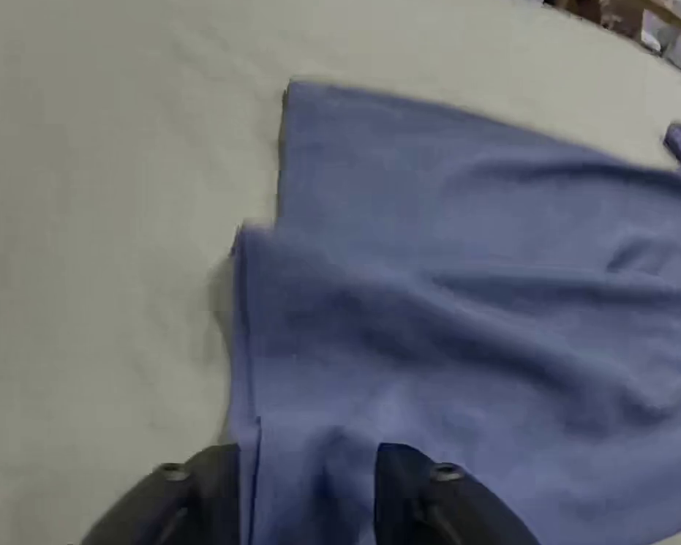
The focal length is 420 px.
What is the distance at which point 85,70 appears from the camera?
27.5 cm

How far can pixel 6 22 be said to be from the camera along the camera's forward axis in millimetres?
332

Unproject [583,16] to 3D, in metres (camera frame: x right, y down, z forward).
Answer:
(1.361, -1.374, 1.760)

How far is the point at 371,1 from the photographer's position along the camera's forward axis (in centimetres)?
50.7

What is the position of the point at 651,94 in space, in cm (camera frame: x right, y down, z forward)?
(58.1, -32.1, 58.9)

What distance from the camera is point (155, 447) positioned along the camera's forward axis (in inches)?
5.38

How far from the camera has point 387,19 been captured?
459 millimetres

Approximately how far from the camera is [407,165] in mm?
262

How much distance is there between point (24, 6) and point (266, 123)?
1.495 ft

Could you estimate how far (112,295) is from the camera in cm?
16.7

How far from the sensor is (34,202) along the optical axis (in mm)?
187

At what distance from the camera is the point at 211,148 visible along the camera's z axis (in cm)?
23.7

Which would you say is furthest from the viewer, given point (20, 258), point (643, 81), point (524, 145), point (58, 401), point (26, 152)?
point (643, 81)

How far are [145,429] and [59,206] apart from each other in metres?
0.133

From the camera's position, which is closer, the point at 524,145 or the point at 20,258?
the point at 20,258

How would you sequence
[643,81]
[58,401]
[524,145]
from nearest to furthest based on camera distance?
[58,401] → [524,145] → [643,81]

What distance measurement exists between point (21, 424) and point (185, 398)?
7.0 cm

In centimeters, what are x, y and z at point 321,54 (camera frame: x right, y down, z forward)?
(-1.4, -19.9, 34.8)

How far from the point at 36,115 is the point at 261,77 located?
0.576ft

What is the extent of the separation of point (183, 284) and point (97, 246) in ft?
0.166

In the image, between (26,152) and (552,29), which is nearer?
(26,152)

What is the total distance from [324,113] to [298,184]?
0.248 feet

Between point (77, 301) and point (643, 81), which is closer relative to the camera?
point (77, 301)
